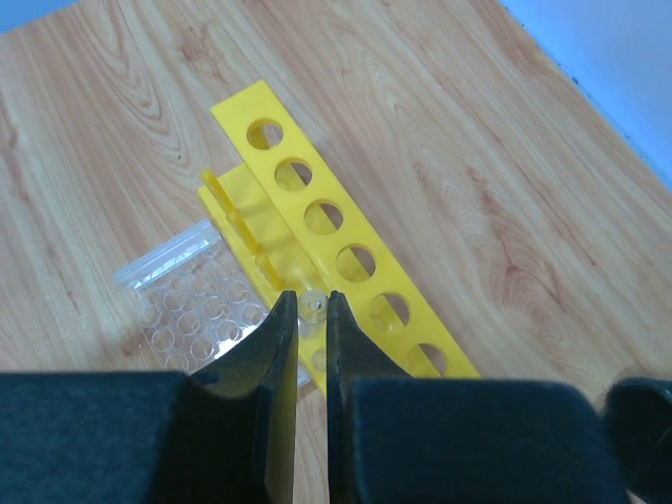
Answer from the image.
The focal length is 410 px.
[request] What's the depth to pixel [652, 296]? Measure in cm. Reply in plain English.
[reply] Close to 30.9 cm.
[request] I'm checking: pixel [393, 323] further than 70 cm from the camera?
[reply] no
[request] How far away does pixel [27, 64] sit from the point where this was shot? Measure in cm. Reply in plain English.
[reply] I'd say 36.5 cm.
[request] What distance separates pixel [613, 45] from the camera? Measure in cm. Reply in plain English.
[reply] The camera is 32.9 cm from pixel [613, 45].
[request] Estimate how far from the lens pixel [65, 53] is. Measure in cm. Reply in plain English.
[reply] I'd say 36.9 cm.
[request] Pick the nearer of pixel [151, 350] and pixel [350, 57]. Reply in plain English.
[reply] Pixel [151, 350].
